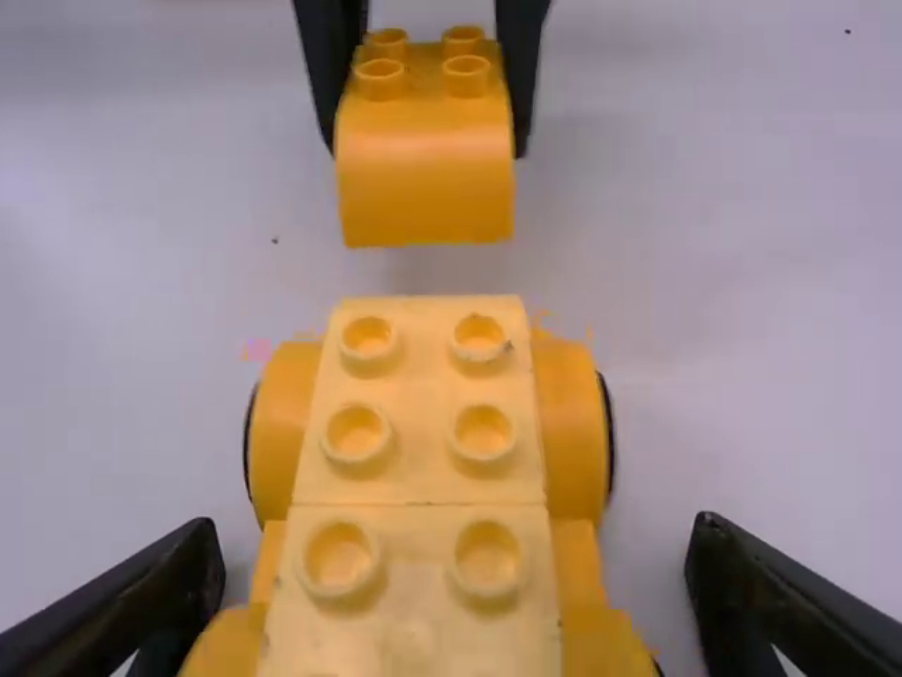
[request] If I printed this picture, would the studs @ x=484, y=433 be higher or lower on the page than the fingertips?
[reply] higher
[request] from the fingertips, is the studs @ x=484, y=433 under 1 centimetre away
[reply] no
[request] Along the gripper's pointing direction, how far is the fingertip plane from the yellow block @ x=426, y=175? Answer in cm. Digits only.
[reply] 3
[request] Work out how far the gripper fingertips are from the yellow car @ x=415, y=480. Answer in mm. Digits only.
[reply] 31
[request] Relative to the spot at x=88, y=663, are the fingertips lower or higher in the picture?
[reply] higher
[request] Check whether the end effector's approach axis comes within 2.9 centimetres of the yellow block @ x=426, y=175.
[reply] no
